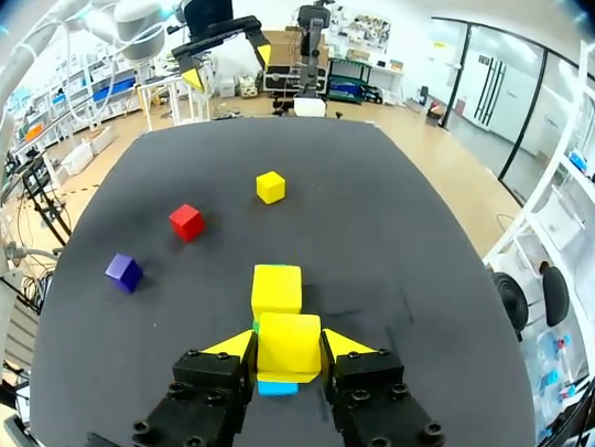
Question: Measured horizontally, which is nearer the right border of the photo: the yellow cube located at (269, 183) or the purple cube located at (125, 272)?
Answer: The yellow cube

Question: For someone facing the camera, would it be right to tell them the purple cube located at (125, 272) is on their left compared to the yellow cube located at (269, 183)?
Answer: No

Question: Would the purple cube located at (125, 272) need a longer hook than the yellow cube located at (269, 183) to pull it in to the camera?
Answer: No

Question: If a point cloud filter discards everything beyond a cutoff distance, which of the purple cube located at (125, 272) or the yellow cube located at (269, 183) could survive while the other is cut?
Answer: The purple cube

